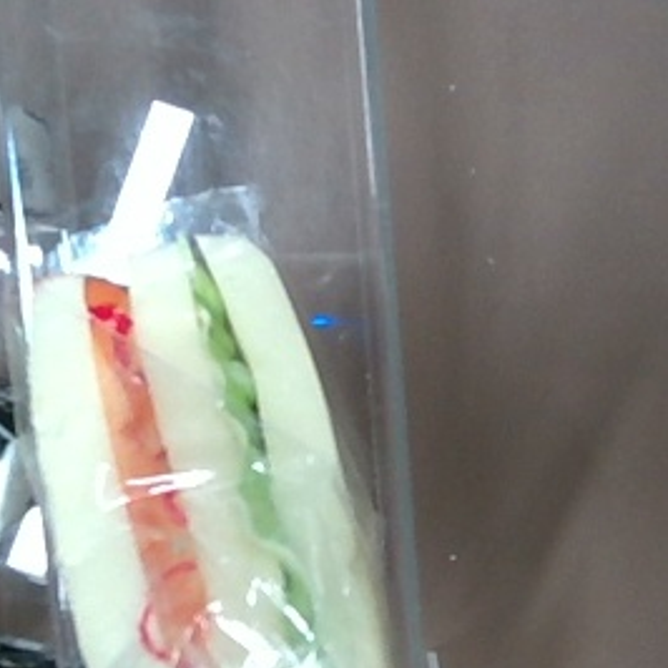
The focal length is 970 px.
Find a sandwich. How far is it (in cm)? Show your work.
Location: (212, 551)
Opposite edges: (76, 639), (380, 606)
Size in the image = sqrt((380 - 76)**2 + (639 - 606)**2) = 306 px
Physical size ~ 4.4 cm
Distance = focal length * physical size / size in the image = 970 * 4.4 / 306 = 13.9 cm
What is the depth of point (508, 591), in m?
0.36
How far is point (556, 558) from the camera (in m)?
0.35
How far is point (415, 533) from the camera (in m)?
0.35
